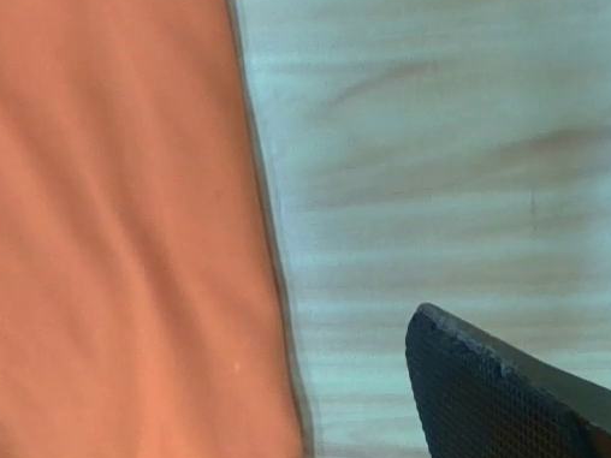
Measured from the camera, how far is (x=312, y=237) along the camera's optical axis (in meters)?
0.23

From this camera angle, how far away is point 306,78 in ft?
0.73

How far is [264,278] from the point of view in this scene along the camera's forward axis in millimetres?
238

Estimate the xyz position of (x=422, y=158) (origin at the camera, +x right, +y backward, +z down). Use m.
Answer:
(0.031, -0.220, -0.020)

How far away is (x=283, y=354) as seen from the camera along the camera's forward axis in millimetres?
243

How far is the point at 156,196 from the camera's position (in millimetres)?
238

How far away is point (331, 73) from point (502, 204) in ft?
0.19

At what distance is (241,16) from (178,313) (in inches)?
3.71

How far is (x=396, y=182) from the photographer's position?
0.22 meters

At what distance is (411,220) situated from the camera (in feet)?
0.74

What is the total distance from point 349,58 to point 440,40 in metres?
0.02

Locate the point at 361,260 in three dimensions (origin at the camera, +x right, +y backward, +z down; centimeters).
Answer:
(1.5, -23.2, 0.9)

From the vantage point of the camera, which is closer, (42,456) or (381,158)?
(381,158)

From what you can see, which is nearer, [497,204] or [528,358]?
[528,358]

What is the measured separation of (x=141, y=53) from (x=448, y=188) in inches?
3.80

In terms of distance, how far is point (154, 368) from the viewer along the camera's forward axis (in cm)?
25.3

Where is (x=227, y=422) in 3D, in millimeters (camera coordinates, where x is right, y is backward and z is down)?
(-26, -252, 63)

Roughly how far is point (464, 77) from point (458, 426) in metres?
0.11

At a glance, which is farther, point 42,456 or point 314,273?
point 42,456

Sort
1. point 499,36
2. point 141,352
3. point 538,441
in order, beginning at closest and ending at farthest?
point 538,441 → point 499,36 → point 141,352

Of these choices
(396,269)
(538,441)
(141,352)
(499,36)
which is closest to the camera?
(538,441)

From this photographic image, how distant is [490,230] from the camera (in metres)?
0.22

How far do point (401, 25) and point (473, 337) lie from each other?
0.11 metres
